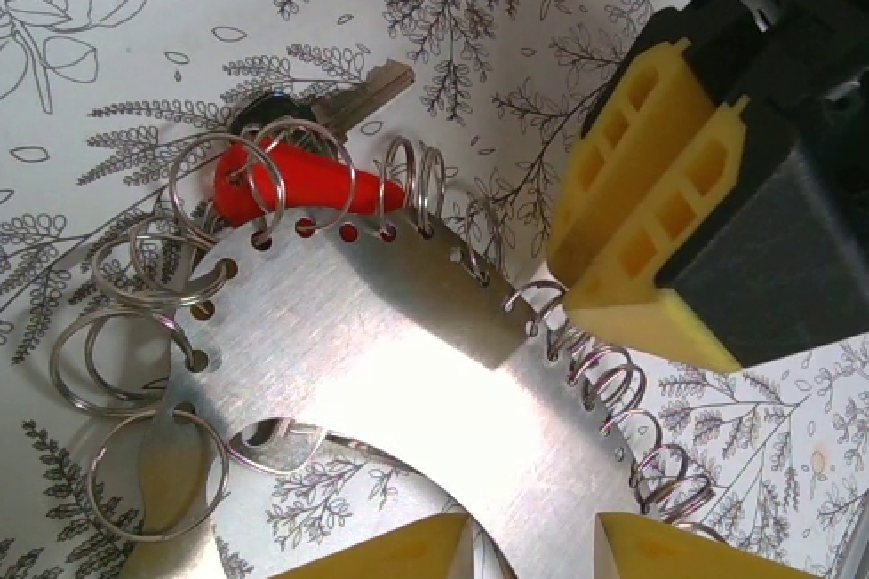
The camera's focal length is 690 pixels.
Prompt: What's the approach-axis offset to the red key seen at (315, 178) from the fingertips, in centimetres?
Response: roughly 7.6 cm

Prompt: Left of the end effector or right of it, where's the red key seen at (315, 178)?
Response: left

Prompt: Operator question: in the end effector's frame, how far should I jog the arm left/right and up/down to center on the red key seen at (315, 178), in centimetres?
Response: left: 4.7 cm and up: 2.8 cm

